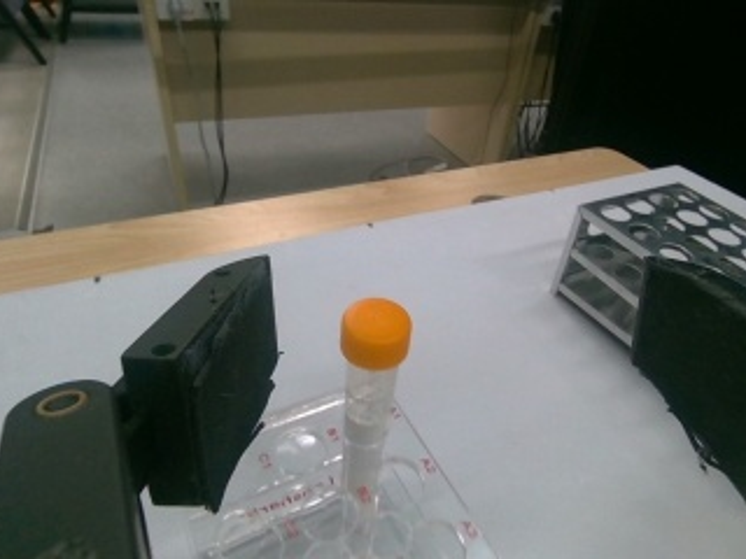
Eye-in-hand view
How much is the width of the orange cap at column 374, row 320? About 19 millimeters
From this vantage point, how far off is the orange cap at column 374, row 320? About 148 millimeters
